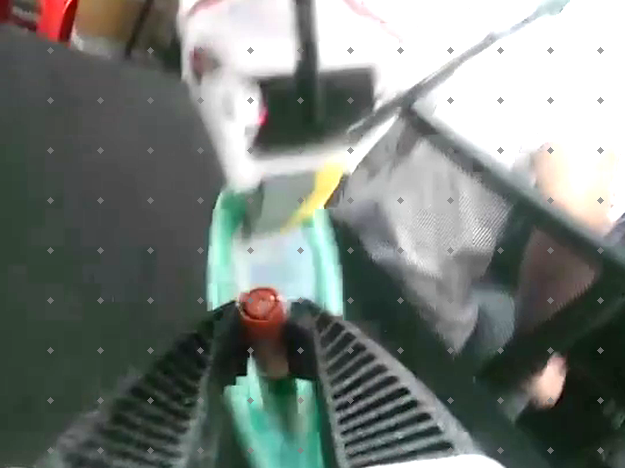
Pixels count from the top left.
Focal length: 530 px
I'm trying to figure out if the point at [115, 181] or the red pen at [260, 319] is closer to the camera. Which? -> The red pen at [260, 319].
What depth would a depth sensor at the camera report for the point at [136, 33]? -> Approx. 228.0 cm.
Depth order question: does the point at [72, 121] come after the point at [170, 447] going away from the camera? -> Yes.
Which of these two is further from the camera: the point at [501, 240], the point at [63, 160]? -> The point at [501, 240].
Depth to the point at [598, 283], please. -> Approx. 53.1 cm.
